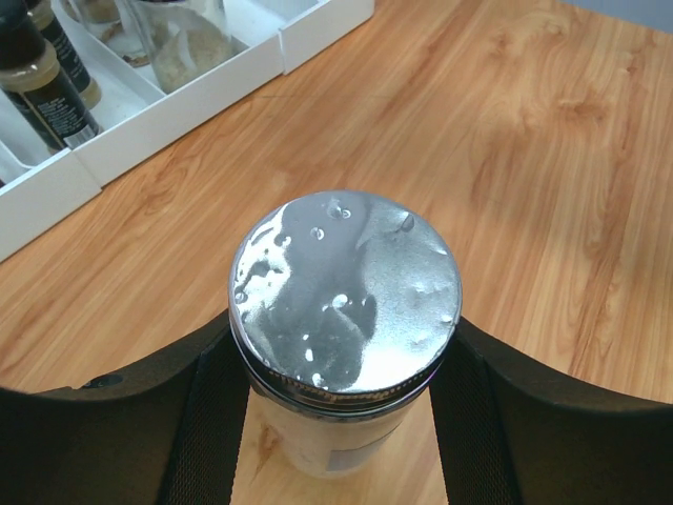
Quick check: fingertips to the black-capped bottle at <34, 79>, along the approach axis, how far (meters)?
roughly 0.152 m

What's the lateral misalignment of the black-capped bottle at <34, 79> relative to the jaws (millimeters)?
left 182 mm

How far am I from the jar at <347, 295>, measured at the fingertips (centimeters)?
roughly 5.3 cm

